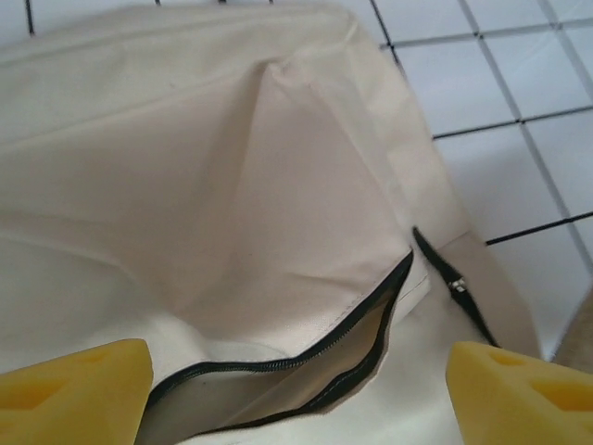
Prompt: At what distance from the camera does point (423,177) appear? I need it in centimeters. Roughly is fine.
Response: 27 centimetres

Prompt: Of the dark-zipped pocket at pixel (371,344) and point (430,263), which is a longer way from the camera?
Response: point (430,263)

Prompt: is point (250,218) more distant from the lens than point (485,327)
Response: no

